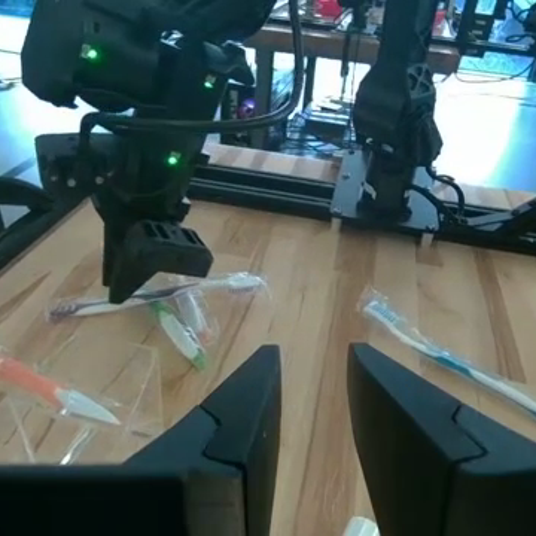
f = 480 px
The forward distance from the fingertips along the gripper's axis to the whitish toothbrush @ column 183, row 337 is 0.266 m.
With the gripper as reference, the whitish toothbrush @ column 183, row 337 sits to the left.
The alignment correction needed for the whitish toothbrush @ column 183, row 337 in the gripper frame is 0.087 m to the left and 0.134 m down.
